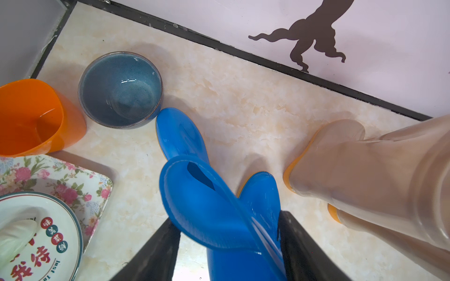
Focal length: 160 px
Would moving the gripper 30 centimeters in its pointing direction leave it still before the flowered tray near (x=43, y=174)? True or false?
False

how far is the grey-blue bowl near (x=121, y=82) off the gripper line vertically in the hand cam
3.0 centimeters up

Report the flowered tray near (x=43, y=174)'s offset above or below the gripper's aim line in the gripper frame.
10.9 centimeters down

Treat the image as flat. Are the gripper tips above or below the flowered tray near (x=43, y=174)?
Below

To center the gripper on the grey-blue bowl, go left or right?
Left

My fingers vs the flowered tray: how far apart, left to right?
34.8 centimeters left

